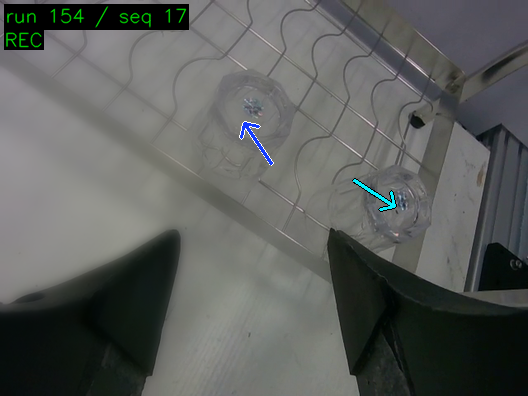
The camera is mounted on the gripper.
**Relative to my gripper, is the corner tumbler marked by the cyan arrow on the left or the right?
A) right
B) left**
A

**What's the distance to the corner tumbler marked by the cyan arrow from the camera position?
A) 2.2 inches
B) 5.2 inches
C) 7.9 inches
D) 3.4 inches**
C

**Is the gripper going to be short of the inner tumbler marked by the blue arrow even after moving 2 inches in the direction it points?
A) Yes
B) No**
A

